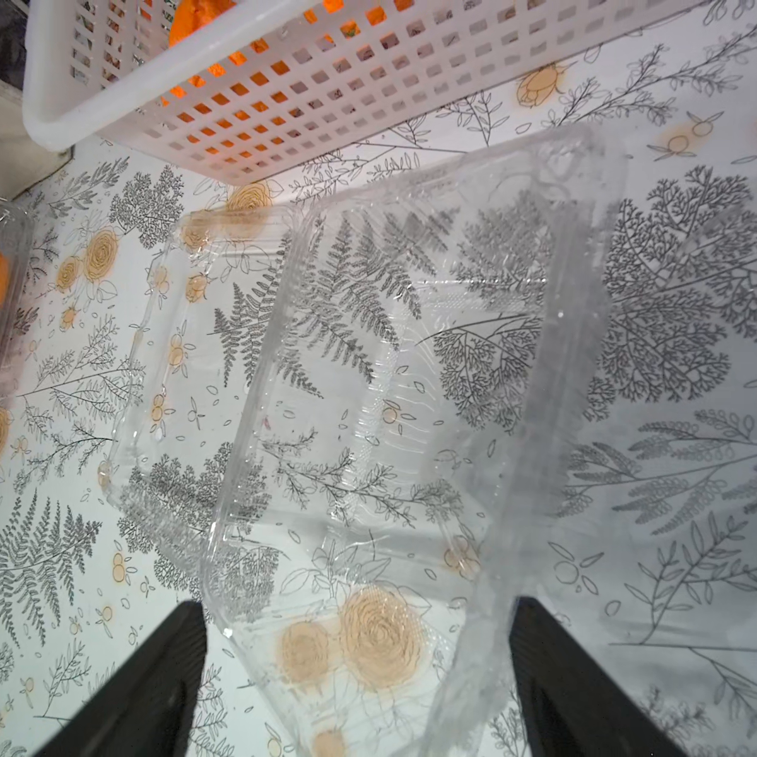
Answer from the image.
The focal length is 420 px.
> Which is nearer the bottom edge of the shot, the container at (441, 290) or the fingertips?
the fingertips
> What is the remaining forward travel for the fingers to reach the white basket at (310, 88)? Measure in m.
0.167 meters
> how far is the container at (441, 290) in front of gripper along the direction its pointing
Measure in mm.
141 millimeters
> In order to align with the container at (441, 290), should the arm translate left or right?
right
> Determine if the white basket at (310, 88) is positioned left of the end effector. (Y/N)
Y
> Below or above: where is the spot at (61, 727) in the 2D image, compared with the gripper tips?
below
